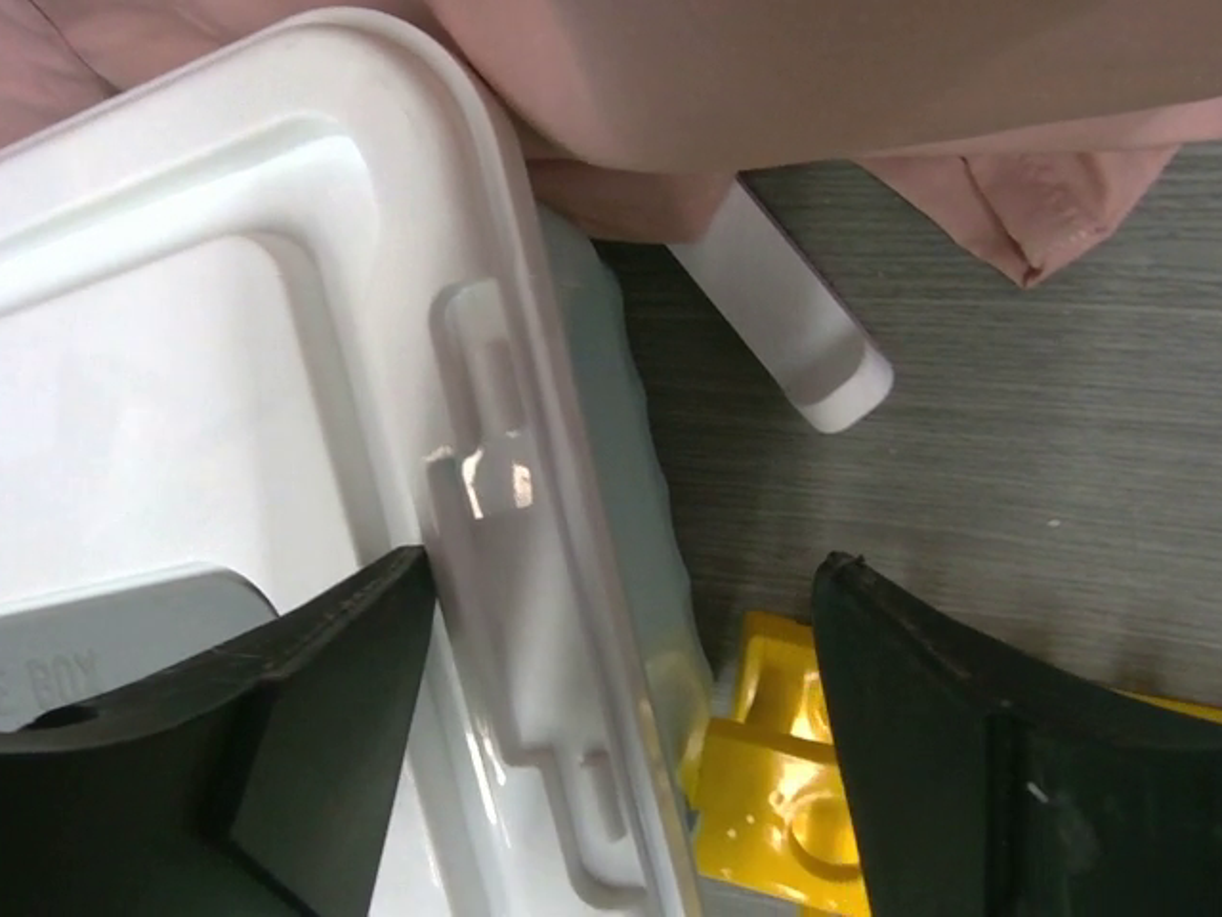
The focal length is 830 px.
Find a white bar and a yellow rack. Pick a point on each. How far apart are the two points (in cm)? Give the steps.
White bar: at (789, 325), depth: about 24.8 cm
Yellow rack: at (789, 782), depth: about 19.5 cm
Difference across the image: about 11.8 cm
Depth difference = 24.8 - 19.5 = 5.3 cm
Total distance = sqrt(difference across the image^2 + depth difference^2) = sqrt(11.8^2 + 5.3^2) = 12.9 cm
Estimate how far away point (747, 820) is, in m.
0.200
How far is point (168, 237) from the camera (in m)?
0.152
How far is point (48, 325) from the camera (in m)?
0.155
